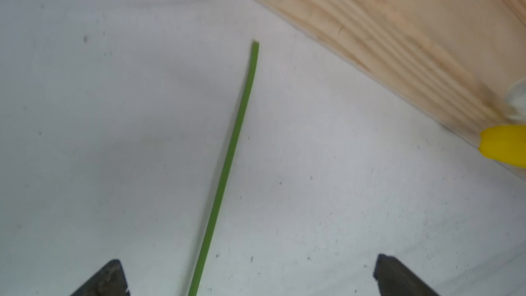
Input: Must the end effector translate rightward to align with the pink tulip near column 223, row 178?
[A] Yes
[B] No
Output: [B] No
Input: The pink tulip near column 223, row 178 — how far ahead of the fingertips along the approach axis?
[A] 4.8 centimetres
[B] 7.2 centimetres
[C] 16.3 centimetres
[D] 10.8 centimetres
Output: [B] 7.2 centimetres
